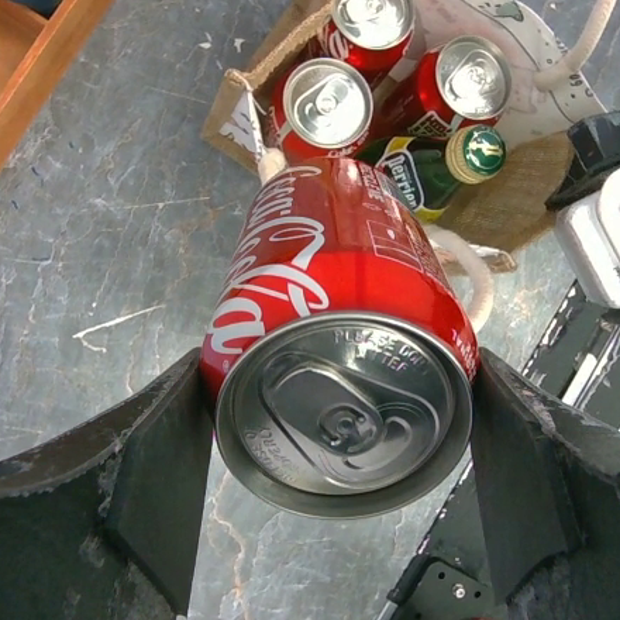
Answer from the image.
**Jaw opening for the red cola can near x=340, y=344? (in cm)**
About 6 cm

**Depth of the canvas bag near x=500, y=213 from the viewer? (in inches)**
About 14 in

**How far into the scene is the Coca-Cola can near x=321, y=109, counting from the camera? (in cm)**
About 32 cm

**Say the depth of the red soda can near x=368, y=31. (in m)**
About 0.33 m

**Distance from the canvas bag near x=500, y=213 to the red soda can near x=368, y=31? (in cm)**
About 14 cm

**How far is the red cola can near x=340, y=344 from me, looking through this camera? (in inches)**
About 4 in

